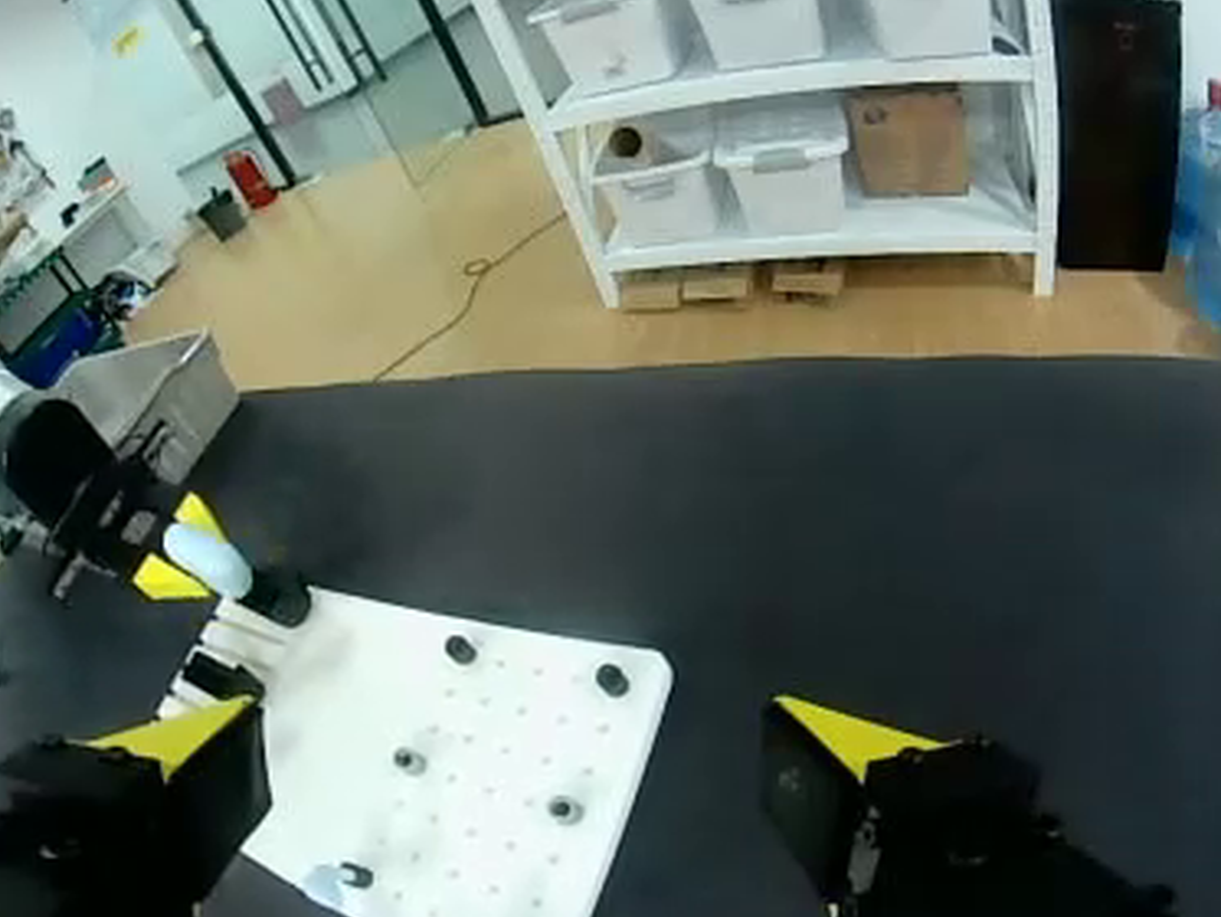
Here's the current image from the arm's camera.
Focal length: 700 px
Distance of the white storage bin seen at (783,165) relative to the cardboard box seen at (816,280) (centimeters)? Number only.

29.9

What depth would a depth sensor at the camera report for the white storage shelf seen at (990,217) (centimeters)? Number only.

126.4

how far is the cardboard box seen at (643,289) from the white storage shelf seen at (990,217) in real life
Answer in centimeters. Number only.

90.6

